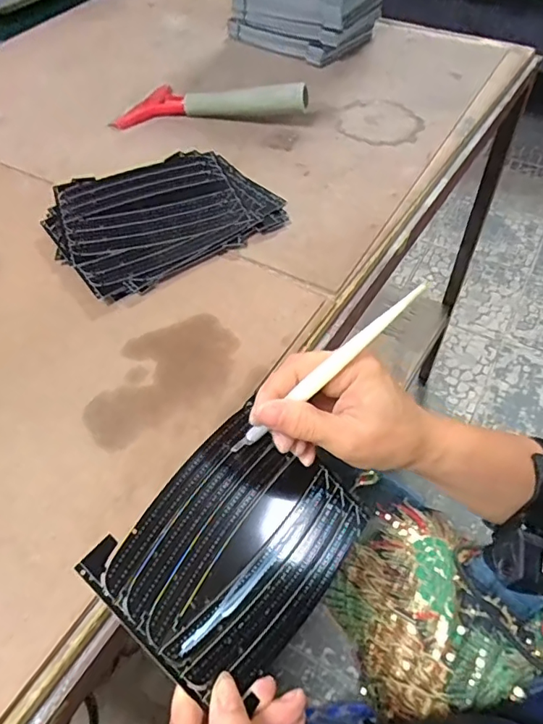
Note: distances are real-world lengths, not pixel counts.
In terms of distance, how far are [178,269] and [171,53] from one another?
0.45 metres

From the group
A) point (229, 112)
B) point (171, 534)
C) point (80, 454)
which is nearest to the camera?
point (171, 534)

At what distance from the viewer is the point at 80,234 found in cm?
44.1

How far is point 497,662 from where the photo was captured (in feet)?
1.39

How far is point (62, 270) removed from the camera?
16.95 inches

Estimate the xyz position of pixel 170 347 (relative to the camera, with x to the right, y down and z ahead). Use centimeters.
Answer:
(-7.4, -1.0, 37.6)

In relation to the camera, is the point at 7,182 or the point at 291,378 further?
the point at 7,182

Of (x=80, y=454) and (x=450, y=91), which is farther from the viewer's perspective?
(x=450, y=91)

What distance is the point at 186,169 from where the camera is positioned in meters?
0.50

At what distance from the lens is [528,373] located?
1251 mm

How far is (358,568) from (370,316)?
621 millimetres

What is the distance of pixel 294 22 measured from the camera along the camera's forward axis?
66.2 centimetres

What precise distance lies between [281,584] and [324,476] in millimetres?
78

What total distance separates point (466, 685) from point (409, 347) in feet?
2.23

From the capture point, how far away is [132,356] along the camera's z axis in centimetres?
37.2

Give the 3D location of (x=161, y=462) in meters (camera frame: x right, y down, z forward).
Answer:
(-0.068, 0.062, 0.318)

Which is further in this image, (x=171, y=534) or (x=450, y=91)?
(x=450, y=91)

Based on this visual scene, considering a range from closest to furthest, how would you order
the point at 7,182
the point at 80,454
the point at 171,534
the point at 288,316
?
the point at 171,534 < the point at 80,454 < the point at 288,316 < the point at 7,182

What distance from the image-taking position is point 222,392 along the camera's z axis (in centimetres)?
35.3

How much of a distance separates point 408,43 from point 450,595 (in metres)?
0.69

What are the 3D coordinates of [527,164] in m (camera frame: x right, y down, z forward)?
(0.851, -0.656, 1.700)

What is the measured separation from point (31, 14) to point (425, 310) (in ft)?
2.93

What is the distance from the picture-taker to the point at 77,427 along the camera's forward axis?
33.4 centimetres
